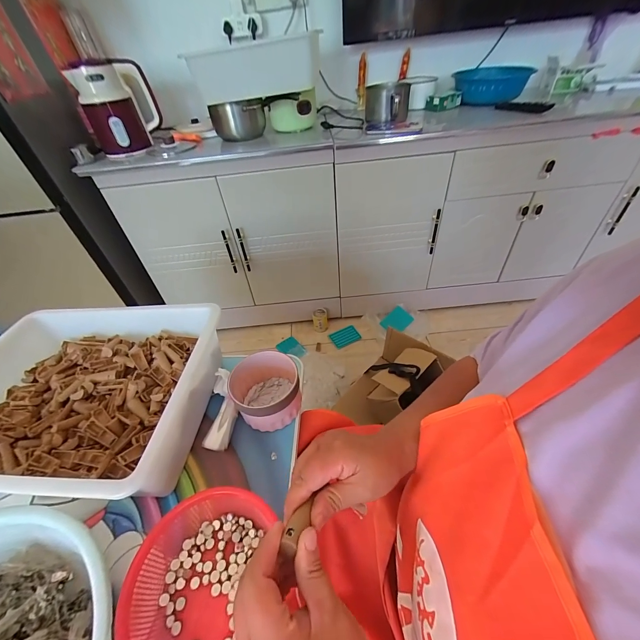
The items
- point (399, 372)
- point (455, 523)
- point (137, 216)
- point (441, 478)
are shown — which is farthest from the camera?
point (137, 216)

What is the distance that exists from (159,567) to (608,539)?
0.457m

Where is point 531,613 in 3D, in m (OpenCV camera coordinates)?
(0.119, 0.165, 0.166)

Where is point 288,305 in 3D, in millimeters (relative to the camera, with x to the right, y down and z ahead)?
(-139, -66, 1300)

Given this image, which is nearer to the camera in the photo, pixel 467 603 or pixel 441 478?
pixel 467 603

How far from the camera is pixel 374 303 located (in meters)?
1.286

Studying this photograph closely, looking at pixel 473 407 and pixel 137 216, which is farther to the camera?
pixel 137 216

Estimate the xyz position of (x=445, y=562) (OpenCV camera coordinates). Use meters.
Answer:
(0.095, 0.183, 0.223)

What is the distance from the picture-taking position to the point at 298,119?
89.3 cm

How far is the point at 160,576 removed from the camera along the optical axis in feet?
1.193

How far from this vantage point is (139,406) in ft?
1.546

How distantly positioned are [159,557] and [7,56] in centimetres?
120.7

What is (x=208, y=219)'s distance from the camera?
1.010m

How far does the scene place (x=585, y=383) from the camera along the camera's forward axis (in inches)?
7.84

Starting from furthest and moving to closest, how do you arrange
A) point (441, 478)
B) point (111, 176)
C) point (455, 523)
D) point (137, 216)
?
1. point (137, 216)
2. point (111, 176)
3. point (441, 478)
4. point (455, 523)

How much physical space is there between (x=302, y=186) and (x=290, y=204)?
0.076 metres

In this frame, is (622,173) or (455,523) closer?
(455,523)

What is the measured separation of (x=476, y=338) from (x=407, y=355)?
48.3cm

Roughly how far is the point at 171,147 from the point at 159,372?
0.788 metres

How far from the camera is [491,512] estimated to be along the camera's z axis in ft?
0.692

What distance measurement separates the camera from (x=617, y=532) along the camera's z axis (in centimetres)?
15.3

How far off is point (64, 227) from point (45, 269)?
166 millimetres

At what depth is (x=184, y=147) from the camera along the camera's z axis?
931 mm
